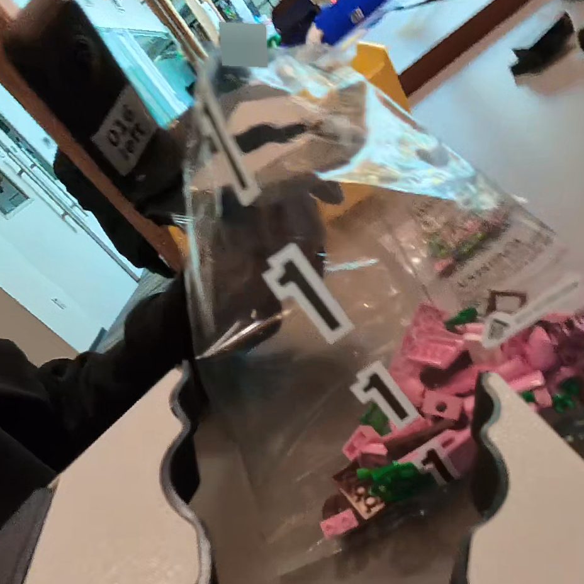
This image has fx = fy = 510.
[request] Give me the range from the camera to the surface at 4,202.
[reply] Its depth is about 192.2 in.
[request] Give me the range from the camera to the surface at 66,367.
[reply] Its depth is about 20.4 in.
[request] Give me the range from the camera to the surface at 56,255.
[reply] Its depth is about 198.1 in.
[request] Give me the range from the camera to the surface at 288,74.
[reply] Its depth is about 7.0 in.
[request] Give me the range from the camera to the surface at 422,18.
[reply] Its depth is about 43.6 in.
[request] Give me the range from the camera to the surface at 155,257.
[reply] Its depth is about 100.5 in.
